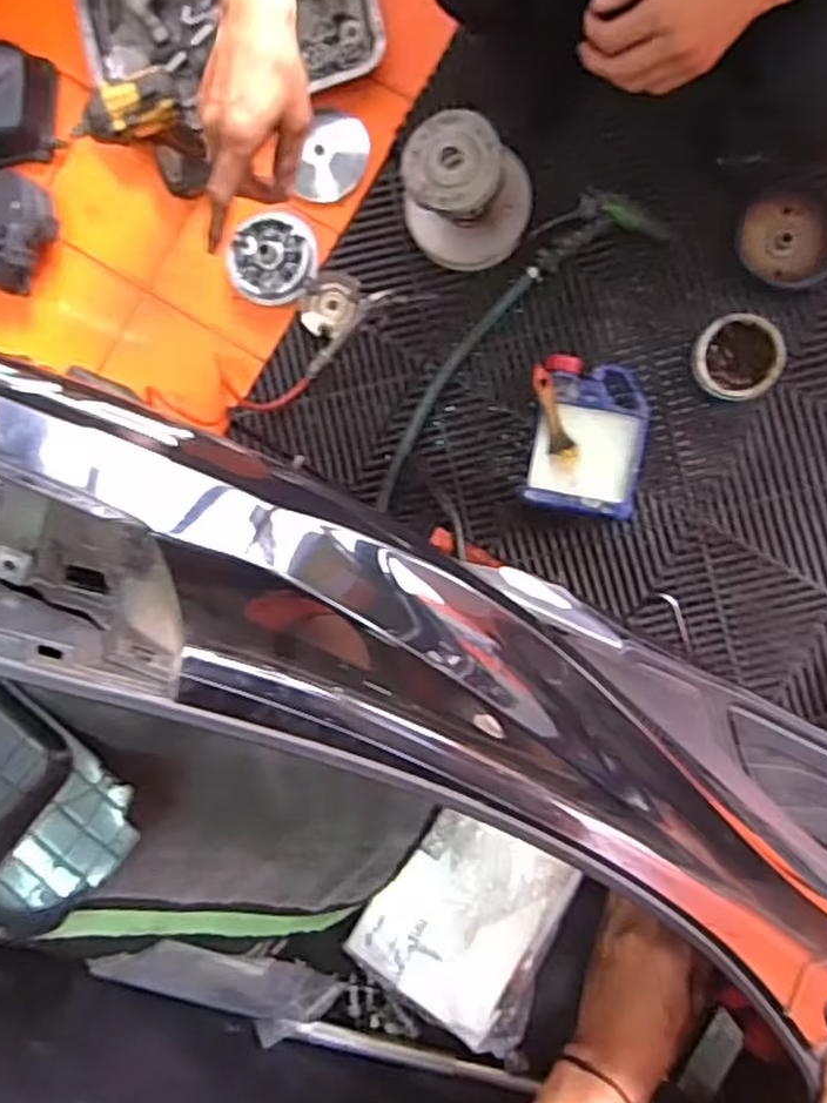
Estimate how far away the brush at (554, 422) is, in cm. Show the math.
Opposite edges: (542, 363), (567, 467)
Real size across the view ≈ 13.4 cm
Size in pixels = √((567 - 542)² + (467 - 363)²) = 107 px
Focal length ≈ 810 px
Distance from the camera = focal length × real size / size in pixels = 810 × 13.4 / 107 = 101.4 cm
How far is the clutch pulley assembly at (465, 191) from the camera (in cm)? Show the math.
Opposite edges: (465, 109), (465, 273)
Real size across the view ≈ 20.1 cm
Size in pixels = 273 - 109 = 164 px
Distance from the camera = focal length × real size / size in pixels = 810 × 20.1 / 164 = 99.3 cm
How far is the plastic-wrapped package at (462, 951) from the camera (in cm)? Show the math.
Opposite edges: (521, 839), (429, 1023)
Real size across the view ≈ 13.6 cm
Size in pixels = √((521 - 429)² + (1023 - 839)²) = 206 px
Distance from the camera = focal length × real size / size in pixels = 810 × 13.6 / 206 = 53.5 cm
